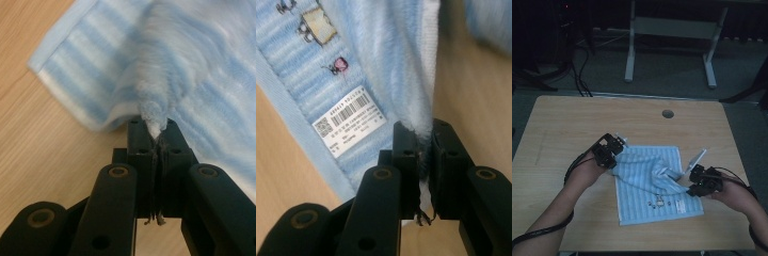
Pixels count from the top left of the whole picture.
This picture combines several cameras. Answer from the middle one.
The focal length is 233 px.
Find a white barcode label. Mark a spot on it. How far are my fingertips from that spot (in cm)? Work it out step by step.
Where the fingertips would meet: at (415, 141), depth ≈ 11.2 cm
White barcode label: at (349, 127), depth ≈ 14.6 cm
Ahead = object depth - fingertip depth = 14.6 - 11.2 = 3.4 cm
Right of the fingertips ≈ -3.9 cm
Down from the fingertips ≈ -0.7 cm
Total distance = sqrt(ahead^2 + right^2 + down^2) = sqrt(3.4^2 + (-3.9)^2 + (-0.7)^2) = 5.2 cm
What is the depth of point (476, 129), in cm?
14.2
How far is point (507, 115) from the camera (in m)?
0.141
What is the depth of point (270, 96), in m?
0.147
